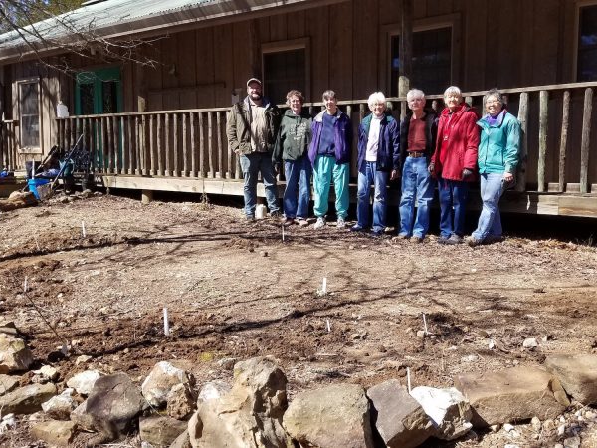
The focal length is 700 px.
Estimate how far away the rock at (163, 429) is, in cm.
343.8
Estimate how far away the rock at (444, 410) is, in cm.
331.2
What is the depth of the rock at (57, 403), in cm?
372.7
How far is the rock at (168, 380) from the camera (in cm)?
366.8
